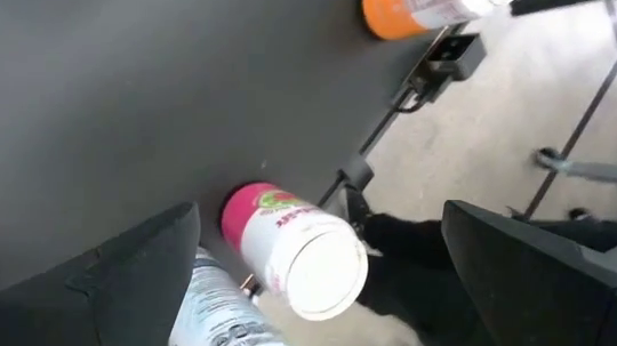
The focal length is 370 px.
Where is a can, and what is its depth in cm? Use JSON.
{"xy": [299, 247], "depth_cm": 21.5}
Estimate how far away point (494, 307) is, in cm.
8.3
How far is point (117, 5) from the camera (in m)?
0.26
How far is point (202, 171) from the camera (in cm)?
30.2
